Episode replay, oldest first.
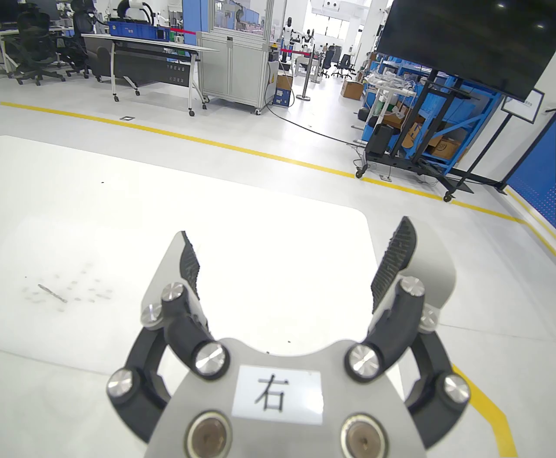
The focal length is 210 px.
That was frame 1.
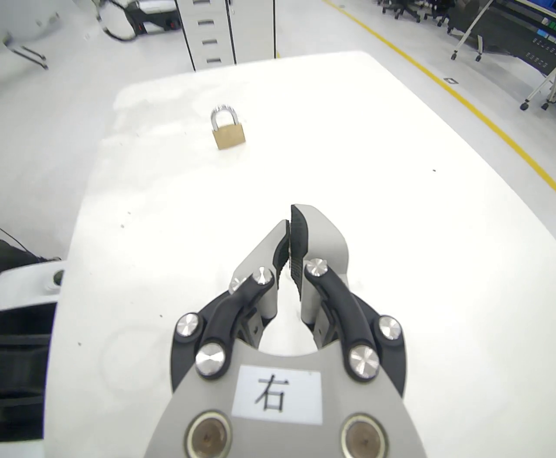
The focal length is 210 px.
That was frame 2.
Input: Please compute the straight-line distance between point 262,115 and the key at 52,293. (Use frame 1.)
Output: 3.43 m or so.
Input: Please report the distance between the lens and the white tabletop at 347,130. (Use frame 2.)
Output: Its depth is about 0.34 m.
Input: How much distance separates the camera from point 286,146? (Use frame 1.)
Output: It's about 2.50 m away.
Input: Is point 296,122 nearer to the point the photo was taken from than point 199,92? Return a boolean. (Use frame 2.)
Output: True
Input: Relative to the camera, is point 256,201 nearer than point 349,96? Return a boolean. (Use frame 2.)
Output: True
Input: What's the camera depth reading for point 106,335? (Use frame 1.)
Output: 0.23 m, roughly.
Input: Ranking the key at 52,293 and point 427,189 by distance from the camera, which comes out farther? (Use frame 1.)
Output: Point 427,189 sits farther back.
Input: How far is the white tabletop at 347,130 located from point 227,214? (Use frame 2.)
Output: I'd say 0.24 m.
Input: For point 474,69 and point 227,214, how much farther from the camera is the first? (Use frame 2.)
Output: 1.79 m farther.
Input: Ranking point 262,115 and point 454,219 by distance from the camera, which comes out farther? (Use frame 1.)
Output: point 262,115
